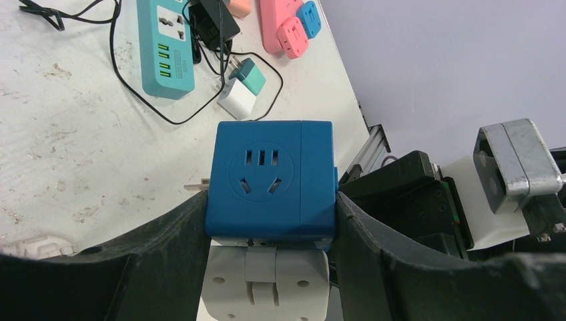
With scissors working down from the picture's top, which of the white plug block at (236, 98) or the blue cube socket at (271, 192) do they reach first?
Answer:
the white plug block
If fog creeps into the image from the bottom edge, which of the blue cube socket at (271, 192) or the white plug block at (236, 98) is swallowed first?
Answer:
the blue cube socket
